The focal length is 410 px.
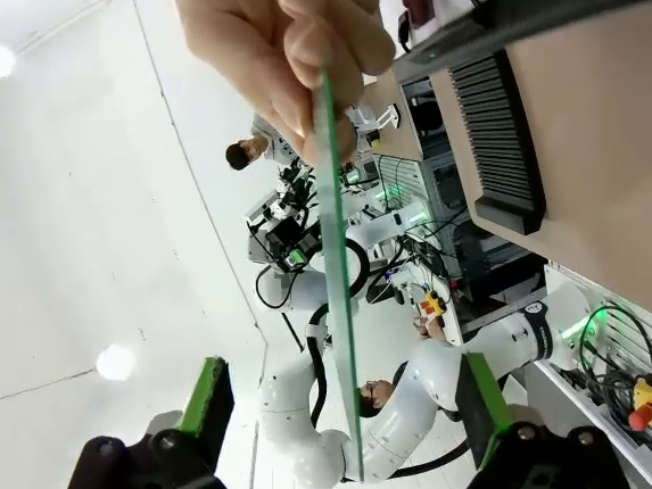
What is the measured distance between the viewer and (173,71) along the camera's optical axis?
13.933 ft

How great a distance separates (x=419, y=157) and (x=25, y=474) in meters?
4.778

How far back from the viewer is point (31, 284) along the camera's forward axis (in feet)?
14.359

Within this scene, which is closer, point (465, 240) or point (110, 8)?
point (465, 240)

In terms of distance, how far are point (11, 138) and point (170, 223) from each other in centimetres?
246.5

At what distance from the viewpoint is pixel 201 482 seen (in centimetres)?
8.4

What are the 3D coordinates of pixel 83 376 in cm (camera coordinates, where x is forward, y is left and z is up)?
(490.6, 345.7, -187.9)

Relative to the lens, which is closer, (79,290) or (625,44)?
(625,44)

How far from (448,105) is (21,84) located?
5.359 meters

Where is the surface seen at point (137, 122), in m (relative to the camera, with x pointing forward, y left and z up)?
(4.332, 2.228, 1.445)

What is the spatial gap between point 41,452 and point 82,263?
96.22 inches

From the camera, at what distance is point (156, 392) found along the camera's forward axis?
16.321 feet

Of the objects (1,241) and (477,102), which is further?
(1,241)

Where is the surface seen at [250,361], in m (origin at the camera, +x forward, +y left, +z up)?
(5.345, 1.022, -1.583)

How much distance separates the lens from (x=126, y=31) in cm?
397.2

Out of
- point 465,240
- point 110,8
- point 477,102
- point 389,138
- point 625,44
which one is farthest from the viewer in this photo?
point 110,8

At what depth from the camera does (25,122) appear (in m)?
3.967

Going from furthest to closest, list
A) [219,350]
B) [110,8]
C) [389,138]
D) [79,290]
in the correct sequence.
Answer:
[219,350], [79,290], [110,8], [389,138]

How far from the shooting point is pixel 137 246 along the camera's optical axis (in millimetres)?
4753

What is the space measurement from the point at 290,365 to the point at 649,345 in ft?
2.400

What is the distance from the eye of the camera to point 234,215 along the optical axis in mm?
4846

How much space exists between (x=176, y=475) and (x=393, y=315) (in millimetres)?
5331

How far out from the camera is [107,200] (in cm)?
451.1
